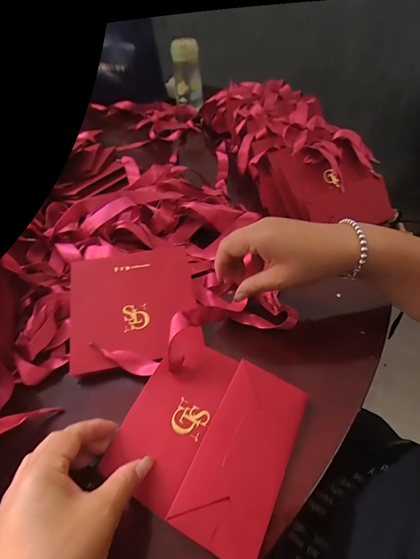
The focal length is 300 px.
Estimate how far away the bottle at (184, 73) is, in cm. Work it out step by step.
Edges: (183, 37), (190, 105)
Actual span ≈ 17.1 cm
Span in pixels = √((190 − 183)² + (105 − 37)²) = 68 px
Depth = focal length × actual span ÷ span in pixels = 300 × 17.1 ÷ 68 = 75.4 cm
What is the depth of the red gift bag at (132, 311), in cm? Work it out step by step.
Edges: (115, 255), (115, 367)
Actual span ≈ 13.2 cm
Span in pixels = 367 − 255 = 112 px
Depth = focal length × actual span ÷ span in pixels = 300 × 13.2 ÷ 112 = 35.4 cm
